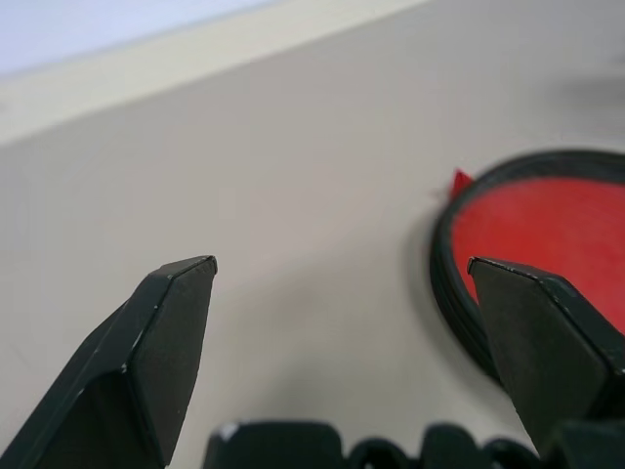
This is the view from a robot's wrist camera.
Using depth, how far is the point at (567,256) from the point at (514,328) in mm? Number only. 148
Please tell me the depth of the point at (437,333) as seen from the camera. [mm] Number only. 185
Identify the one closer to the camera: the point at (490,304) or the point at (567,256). point at (490,304)
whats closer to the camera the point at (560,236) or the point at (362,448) point at (362,448)
